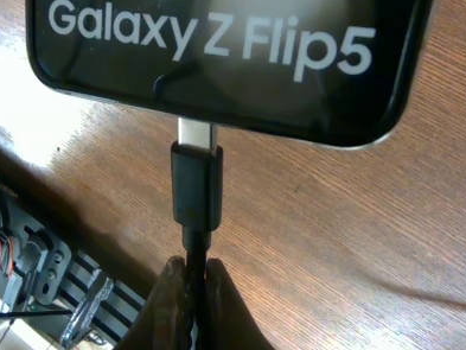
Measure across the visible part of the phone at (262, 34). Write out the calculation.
Real span ≈ 7.0 cm
Opposite edges: (27, 34), (425, 34)
Span in pixels = 425 - 27 = 398 px
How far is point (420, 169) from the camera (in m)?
0.24
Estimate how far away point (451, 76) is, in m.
0.23
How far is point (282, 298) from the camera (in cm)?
28.4
